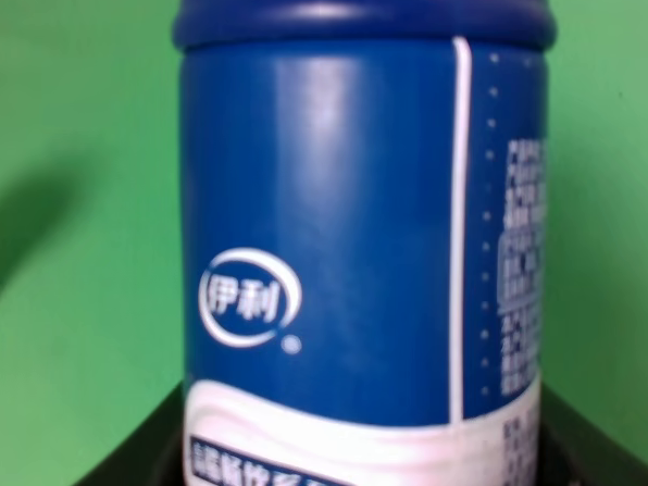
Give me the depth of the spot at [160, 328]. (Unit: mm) Its depth is about 300 mm.
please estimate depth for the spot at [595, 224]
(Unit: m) Estimated at 0.292 m.
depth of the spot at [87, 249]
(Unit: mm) I'd estimate 314 mm.
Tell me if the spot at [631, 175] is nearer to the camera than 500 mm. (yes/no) Yes.
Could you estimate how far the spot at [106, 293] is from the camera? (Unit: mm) About 307 mm from the camera.
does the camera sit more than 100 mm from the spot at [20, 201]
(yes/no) Yes.
